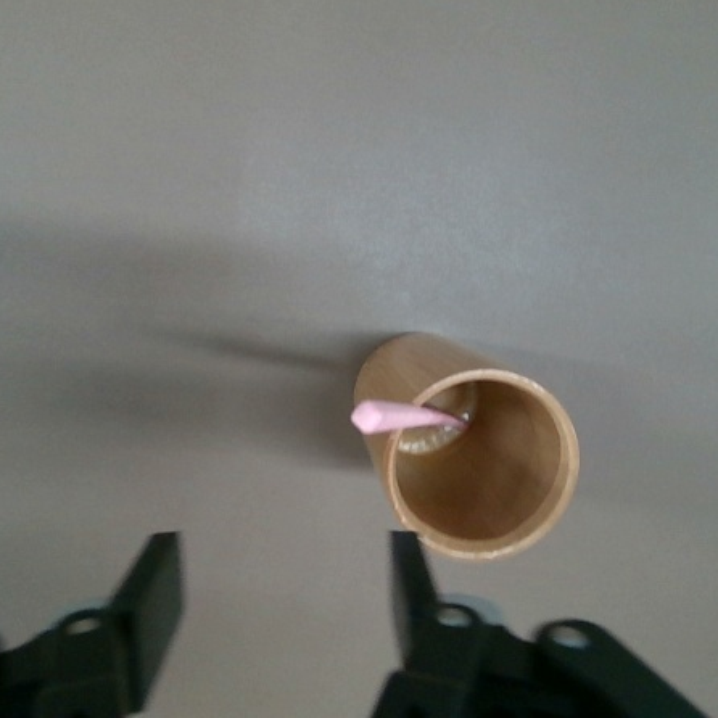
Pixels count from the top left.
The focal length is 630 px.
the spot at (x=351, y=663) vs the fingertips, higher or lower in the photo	lower
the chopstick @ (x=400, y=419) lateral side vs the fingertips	right
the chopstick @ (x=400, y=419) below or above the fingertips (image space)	above
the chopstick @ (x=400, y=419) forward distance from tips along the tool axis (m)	0.09
